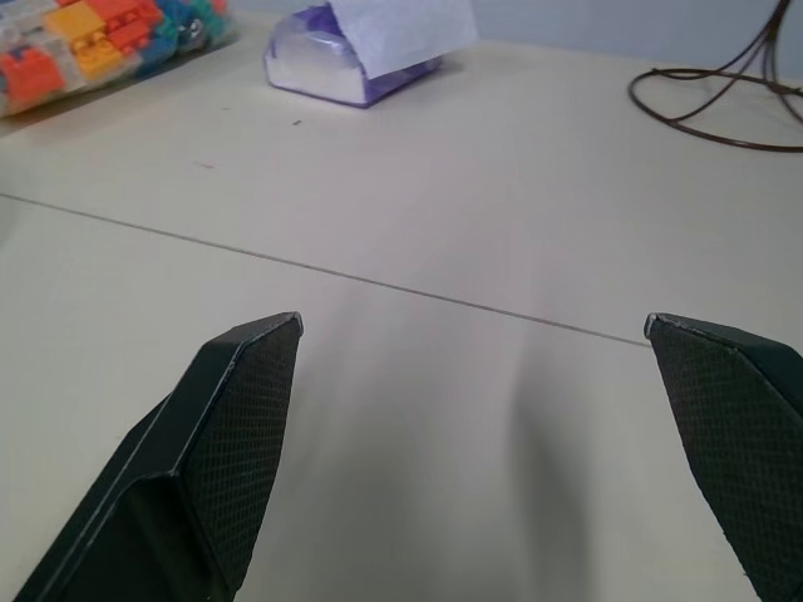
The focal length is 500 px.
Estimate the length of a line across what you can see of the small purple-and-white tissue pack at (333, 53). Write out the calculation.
Actual span ~ 14.5 cm
Endpoints: (265, 53), (446, 53)
Span in pixels = 446 - 265 = 181 px
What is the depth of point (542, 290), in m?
0.217
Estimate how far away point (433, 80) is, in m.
0.422
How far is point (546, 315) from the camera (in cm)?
20.5
